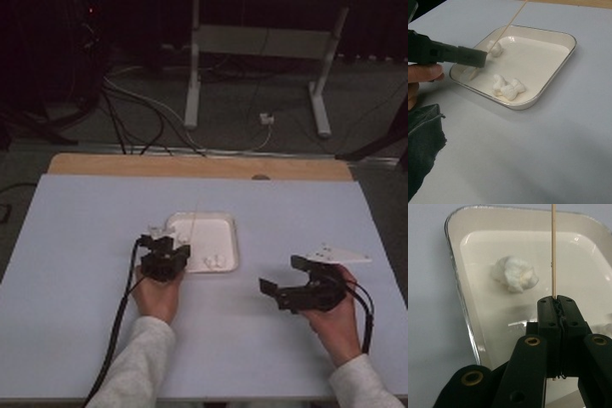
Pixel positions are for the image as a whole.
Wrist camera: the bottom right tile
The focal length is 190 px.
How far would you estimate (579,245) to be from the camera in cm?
17.6

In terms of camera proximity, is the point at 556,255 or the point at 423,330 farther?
the point at 556,255

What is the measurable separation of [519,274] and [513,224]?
70 millimetres

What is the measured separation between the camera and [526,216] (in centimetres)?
15.9

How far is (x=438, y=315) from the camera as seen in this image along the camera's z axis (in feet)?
0.375

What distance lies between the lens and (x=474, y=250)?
14.4cm

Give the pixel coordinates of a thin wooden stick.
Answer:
(553,246)

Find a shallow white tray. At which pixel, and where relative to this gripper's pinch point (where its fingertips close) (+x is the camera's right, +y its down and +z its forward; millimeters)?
(454, 268), offset (-57, -29, 0)

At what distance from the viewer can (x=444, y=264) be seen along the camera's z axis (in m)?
0.134

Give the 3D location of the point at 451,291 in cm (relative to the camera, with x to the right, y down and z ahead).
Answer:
(-3.6, -0.9, 12.4)

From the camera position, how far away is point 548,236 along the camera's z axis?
172mm

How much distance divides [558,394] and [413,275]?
0.114 metres

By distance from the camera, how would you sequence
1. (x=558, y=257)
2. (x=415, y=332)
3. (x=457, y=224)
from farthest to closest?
(x=558, y=257), (x=457, y=224), (x=415, y=332)

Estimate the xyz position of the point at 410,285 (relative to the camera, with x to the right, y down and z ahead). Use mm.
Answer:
(-59, -12, 121)

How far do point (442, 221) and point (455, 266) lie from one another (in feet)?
0.220

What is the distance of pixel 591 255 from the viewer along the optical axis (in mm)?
172

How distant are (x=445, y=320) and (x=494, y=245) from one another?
0.073 m

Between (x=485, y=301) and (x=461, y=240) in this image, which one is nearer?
(x=485, y=301)

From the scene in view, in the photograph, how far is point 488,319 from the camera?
0.383 feet
